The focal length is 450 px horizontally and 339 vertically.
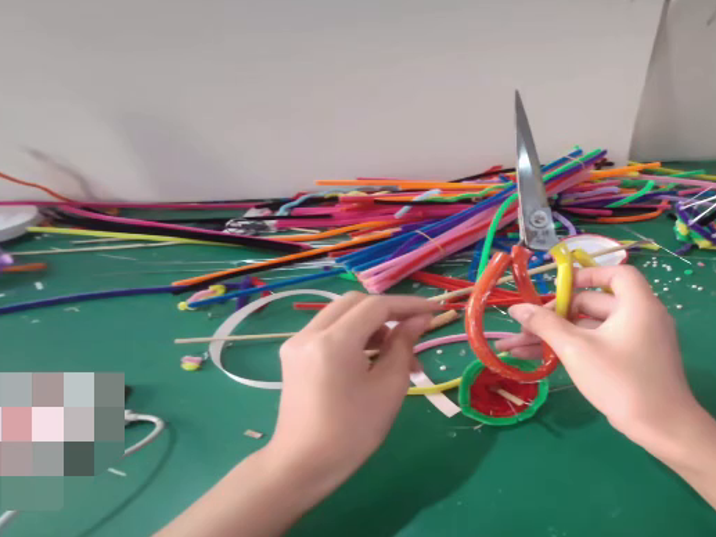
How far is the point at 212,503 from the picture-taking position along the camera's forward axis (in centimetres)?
21.3

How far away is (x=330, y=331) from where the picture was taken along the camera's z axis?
225 millimetres

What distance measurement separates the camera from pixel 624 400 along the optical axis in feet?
0.54

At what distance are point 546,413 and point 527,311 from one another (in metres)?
0.10

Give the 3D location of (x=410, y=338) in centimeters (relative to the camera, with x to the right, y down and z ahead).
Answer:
(2.7, 5.0, 25.0)

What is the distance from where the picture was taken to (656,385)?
0.16m

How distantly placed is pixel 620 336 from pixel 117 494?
0.31m

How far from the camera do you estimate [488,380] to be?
0.918 feet

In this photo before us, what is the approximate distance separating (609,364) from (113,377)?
35.4 cm

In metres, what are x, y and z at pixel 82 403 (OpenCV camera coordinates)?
(-0.191, 0.134, 0.395)

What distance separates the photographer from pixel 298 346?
23.1 centimetres

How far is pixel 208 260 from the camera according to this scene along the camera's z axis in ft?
1.73

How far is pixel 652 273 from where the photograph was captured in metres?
0.36

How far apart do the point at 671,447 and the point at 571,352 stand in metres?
0.07

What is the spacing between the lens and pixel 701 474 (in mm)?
142

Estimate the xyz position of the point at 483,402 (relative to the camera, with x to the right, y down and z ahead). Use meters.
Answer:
(0.074, 0.111, 0.262)
